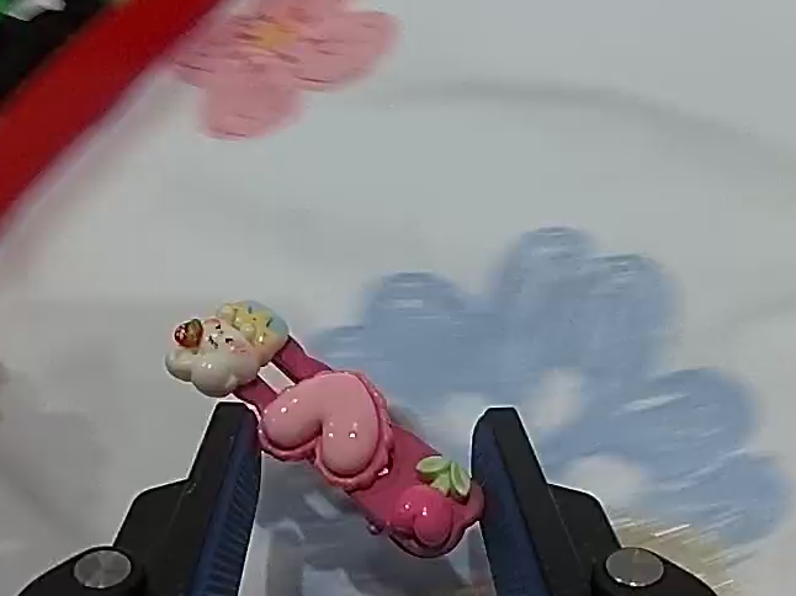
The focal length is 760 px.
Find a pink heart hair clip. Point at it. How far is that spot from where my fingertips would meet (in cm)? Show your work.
Where the fingertips would meet: pixel (365, 439), depth ≈ 12.9 cm
Pink heart hair clip: pixel (333, 420), depth ≈ 12.0 cm
Ahead = object depth - fingertip depth = 12.0 - 12.9 = -0.9 cm
Right of the fingertips ≈ -0.5 cm
Down from the fingertips ≈ -0.6 cm
Distance = √(ahead² + right² + down²) = √((-0.9)² + (-0.5)² + (-0.6)²) = 1.2 cm
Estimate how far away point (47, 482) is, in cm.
17.4
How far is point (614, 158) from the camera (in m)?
0.191
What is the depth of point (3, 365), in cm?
20.0
